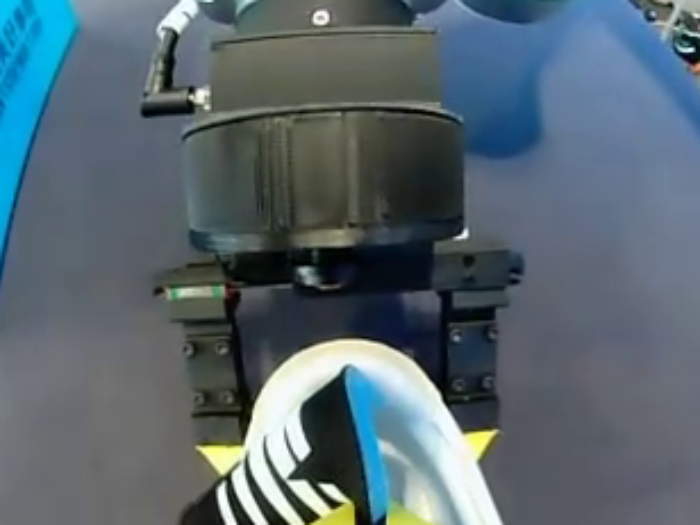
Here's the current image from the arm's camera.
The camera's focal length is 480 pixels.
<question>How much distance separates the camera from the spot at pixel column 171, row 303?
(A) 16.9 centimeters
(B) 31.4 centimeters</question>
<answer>A</answer>
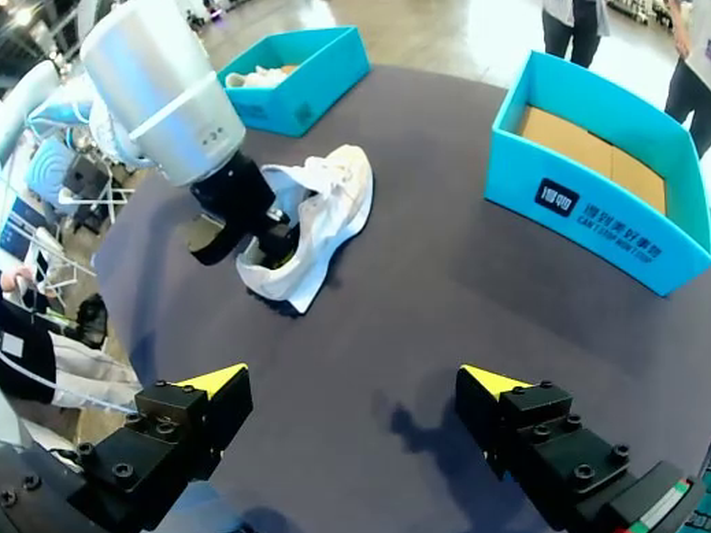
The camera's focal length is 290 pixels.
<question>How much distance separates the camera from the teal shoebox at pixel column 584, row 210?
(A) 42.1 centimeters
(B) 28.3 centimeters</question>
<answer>B</answer>
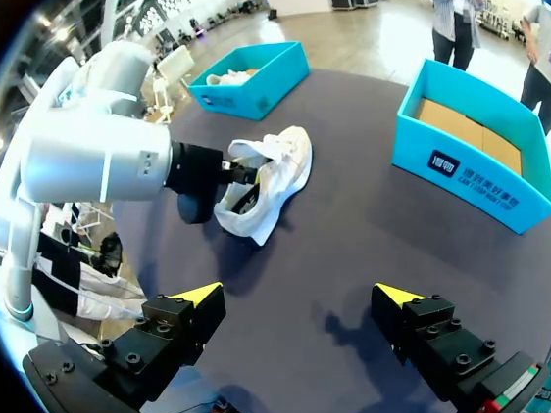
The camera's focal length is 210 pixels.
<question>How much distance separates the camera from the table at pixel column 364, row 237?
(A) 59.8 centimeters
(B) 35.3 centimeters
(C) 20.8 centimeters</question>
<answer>B</answer>
